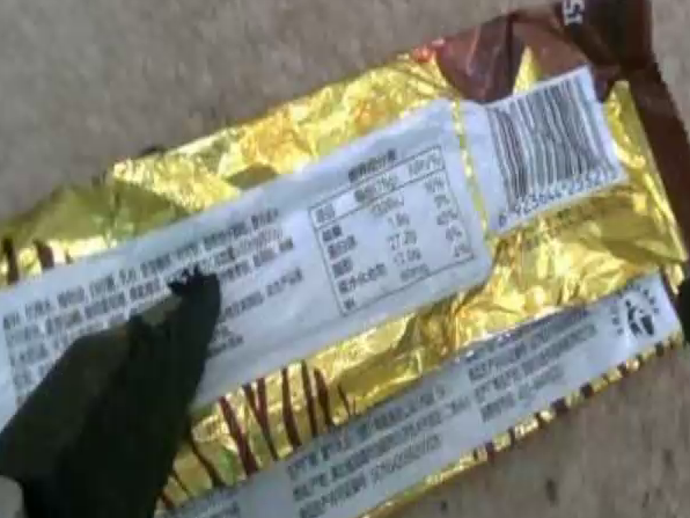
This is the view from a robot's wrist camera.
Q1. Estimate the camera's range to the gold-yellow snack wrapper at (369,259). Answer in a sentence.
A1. The camera sees the gold-yellow snack wrapper at (369,259) at a depth of 11.9 centimetres.

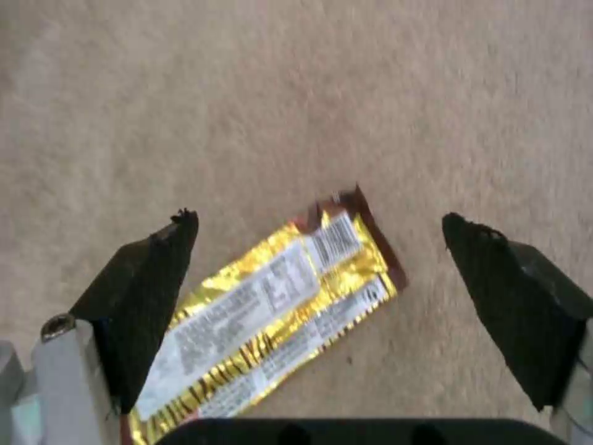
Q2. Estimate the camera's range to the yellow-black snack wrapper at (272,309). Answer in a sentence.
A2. The camera sees the yellow-black snack wrapper at (272,309) at a depth of 21.0 centimetres.

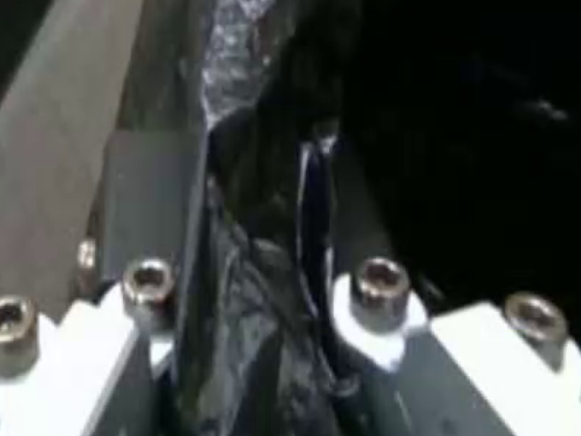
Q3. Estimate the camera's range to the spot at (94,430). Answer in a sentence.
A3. The camera sees the spot at (94,430) at a depth of 7.6 centimetres.

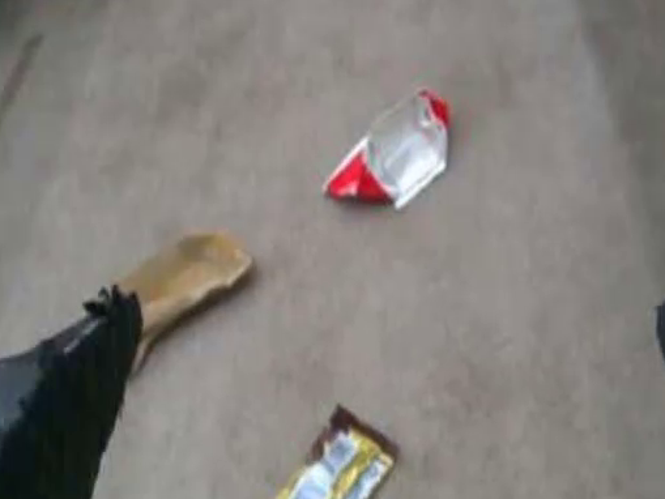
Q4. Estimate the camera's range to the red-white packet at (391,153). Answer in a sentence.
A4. The camera sees the red-white packet at (391,153) at a depth of 72.7 centimetres.

